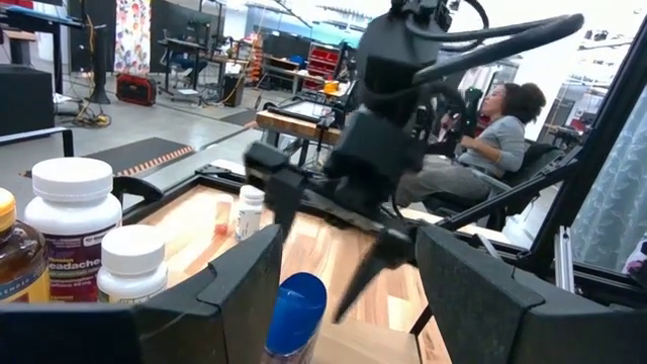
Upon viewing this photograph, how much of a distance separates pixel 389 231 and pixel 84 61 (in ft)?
14.81

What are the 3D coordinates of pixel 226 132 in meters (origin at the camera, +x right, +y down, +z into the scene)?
(-1.220, -0.638, 4.045)

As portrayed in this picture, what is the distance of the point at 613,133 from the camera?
54.6 centimetres

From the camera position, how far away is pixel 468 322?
2.99 inches

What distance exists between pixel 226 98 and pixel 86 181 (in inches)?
210.68

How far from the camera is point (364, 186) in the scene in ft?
0.84

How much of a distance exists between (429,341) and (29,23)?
4.22 metres

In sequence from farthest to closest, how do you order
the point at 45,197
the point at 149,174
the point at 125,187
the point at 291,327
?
the point at 149,174 → the point at 125,187 → the point at 45,197 → the point at 291,327

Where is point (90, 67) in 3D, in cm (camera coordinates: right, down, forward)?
(-260.6, -130.0, 358.6)

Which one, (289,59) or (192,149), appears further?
(289,59)

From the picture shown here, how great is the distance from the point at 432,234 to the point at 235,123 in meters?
4.70

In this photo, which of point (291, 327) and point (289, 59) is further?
point (289, 59)

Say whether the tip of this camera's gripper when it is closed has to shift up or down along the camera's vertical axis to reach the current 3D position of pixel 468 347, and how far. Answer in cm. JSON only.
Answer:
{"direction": "down", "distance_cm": 1.9}

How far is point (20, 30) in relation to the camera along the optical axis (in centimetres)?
274.6

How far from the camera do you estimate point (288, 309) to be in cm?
22.1

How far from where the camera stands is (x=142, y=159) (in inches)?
109.72

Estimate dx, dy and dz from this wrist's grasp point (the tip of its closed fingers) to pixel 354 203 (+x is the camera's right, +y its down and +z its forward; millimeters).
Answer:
(12, -4, 143)

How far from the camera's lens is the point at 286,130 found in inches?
65.54

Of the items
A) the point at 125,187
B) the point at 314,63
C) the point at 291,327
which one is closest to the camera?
the point at 291,327

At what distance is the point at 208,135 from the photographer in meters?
3.79

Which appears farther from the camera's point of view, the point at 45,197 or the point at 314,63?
the point at 314,63

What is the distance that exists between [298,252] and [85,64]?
4270 millimetres

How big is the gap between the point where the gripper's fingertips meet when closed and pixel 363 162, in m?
0.14

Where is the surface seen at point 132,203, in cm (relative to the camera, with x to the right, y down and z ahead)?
(-31.9, 3.2, 53.8)

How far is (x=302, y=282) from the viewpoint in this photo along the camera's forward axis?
0.819 ft

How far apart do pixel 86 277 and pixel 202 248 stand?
0.21 meters

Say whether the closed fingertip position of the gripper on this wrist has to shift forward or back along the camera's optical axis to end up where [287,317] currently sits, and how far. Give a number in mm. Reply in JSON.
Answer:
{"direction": "forward", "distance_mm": 110}
